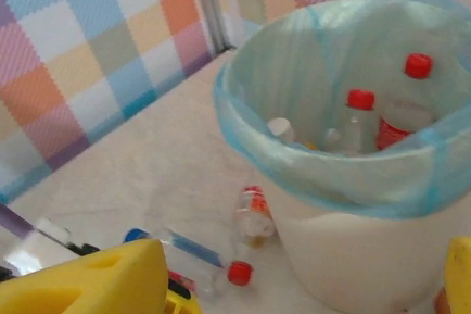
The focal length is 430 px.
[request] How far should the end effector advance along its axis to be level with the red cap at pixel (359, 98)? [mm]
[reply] Approximately 352 millimetres.
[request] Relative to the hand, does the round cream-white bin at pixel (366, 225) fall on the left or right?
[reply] Right.
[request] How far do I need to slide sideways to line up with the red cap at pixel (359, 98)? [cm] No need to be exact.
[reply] Right 6 centimetres.
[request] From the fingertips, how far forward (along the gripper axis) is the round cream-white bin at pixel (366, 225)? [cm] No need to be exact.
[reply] Approximately 21 centimetres.
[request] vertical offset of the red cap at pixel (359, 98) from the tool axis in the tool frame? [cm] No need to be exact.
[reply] Down 13 centimetres.
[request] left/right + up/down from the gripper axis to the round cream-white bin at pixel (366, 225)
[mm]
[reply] Right 56 millimetres and down 183 millimetres.
